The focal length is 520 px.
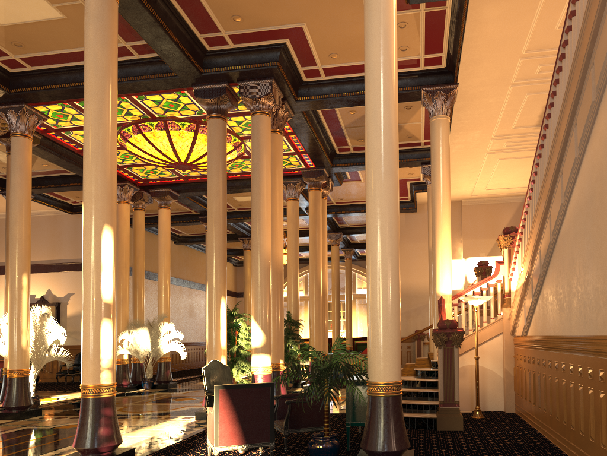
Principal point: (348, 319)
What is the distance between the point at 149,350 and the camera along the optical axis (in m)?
14.9

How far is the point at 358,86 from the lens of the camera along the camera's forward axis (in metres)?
9.65

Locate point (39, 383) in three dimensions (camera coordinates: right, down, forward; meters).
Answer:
(-10.72, 2.25, 18.19)

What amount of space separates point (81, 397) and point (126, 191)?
34.5 feet

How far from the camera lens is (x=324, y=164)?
1346 cm

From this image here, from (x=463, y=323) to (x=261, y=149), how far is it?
4.78 meters

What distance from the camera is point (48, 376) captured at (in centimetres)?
1873

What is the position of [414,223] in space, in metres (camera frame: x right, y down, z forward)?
(2.60, -3.61, 19.32)

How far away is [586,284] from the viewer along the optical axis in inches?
201

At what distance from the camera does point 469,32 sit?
8435mm

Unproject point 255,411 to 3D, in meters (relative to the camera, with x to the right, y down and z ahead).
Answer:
(-0.94, 0.98, 5.51)

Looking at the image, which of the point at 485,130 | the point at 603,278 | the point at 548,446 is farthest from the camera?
the point at 485,130

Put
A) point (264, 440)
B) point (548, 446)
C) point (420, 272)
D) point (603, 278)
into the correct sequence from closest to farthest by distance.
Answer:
point (603, 278) < point (264, 440) < point (548, 446) < point (420, 272)

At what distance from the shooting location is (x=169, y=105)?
413 inches

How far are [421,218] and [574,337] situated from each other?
14.4 metres

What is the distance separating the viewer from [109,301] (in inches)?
228

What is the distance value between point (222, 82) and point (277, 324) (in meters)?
4.39

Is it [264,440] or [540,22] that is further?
[540,22]

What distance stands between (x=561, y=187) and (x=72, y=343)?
17.9m

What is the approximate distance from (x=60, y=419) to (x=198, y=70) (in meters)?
6.60

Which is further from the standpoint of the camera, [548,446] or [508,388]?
[508,388]

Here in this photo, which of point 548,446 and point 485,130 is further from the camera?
point 485,130

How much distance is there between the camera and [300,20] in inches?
308
